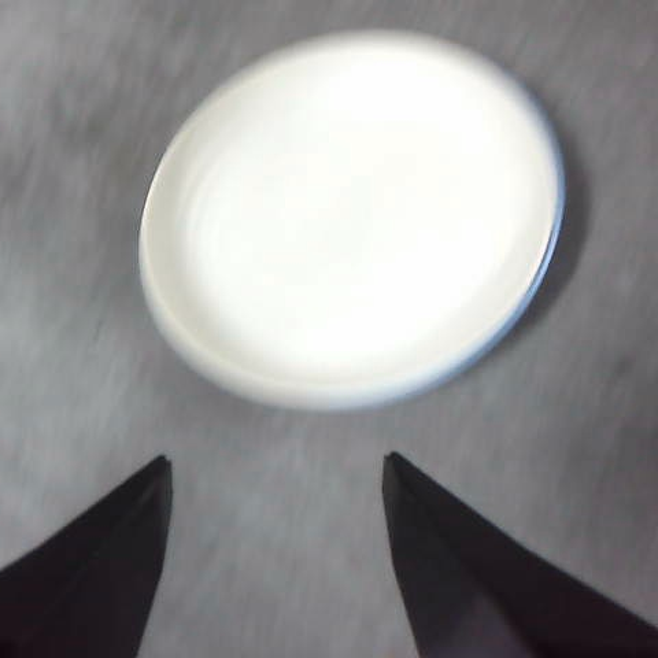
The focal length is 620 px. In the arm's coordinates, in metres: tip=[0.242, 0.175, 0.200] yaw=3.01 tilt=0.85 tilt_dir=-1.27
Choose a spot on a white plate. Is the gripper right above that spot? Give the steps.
White plate: at (352, 211)
Where the gripper would land: (441, 532)
Error right in the image ≈ -0.029 m
Error up in the image ≈ 0.161 m
Image right, in the arm's axes = (cos(yaw), sin(yaw)) = (cos(3.01), sin(3.01)) = (-0.991, 0.131)
Image up, in the arm's axes = (-sin(yaw), cos(yaw)) = (-0.131, -0.991)
Move = error right * image right + error up * image up = -0.029 * (-0.991, 0.131) + 0.161 * (-0.131, -0.991) = (0.008, -0.163) m
New position = tip + move = (0.242, 0.175) + (0.008, -0.163) = (0.250, 0.012) m
Distance to move = sqrt(0.008^2 + (-0.163)^2) = 0.163 m
Lined up (within 0.02 m)? 0.163 >= 0.02, so no
